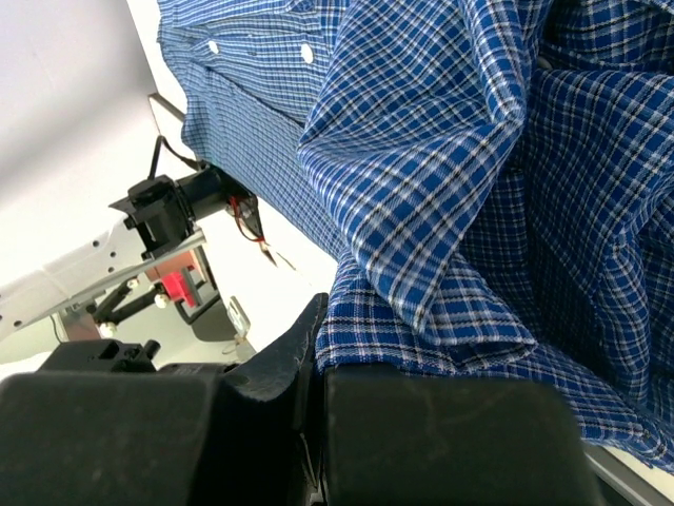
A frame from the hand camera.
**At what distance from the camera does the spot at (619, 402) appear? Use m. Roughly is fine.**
Roughly 0.16 metres from the viewpoint.

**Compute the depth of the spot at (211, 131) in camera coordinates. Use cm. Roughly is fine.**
Roughly 53 centimetres.

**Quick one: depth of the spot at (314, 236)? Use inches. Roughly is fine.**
Around 15 inches.

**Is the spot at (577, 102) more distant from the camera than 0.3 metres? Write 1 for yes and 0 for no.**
0

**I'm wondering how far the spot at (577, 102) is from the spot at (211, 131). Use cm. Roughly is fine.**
Around 47 centimetres.

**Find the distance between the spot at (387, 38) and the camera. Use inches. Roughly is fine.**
7 inches from the camera.

